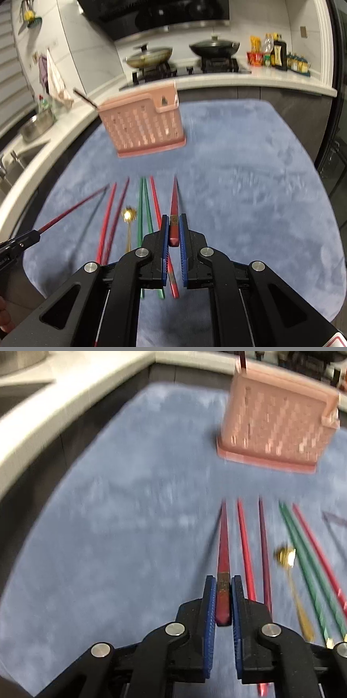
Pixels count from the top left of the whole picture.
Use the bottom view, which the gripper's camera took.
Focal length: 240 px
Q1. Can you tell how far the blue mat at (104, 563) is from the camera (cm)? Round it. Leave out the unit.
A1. 25

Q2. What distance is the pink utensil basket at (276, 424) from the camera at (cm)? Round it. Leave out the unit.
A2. 31

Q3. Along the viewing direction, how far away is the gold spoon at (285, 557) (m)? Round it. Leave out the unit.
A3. 0.26

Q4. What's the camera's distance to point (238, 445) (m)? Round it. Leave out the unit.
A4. 0.36

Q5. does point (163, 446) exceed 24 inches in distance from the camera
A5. No.

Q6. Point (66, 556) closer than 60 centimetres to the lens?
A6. Yes.

